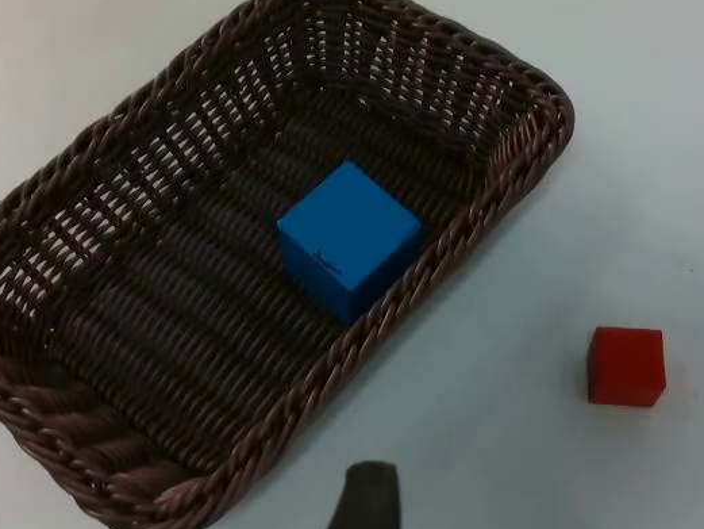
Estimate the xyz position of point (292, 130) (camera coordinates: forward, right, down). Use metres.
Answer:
(0.484, -0.035, -0.078)

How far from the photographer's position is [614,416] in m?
0.395

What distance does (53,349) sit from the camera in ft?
1.379

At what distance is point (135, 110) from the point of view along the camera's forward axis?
42.2 cm

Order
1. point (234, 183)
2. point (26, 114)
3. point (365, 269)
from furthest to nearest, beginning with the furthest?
point (26, 114) > point (234, 183) > point (365, 269)

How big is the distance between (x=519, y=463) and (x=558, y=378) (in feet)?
0.159

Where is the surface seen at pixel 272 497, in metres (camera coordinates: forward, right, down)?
(0.383, -0.037, 0.109)

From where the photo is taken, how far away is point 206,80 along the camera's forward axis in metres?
0.442

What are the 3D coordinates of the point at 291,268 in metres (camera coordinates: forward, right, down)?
(0.416, -0.031, 0.002)

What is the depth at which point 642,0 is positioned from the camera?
1.748ft

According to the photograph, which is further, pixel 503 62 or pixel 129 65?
pixel 129 65

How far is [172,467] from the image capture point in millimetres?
372

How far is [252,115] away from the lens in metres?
0.473

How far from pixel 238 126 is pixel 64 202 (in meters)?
0.108

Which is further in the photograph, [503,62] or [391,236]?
[503,62]

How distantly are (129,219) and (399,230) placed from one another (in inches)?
6.01

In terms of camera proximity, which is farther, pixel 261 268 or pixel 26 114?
pixel 26 114

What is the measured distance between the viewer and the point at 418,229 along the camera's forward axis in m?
0.382

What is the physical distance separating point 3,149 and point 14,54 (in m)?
0.077

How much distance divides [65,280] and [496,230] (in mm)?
230

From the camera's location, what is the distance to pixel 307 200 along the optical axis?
389 mm

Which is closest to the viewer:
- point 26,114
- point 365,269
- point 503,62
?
point 365,269

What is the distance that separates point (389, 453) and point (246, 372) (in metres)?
0.081
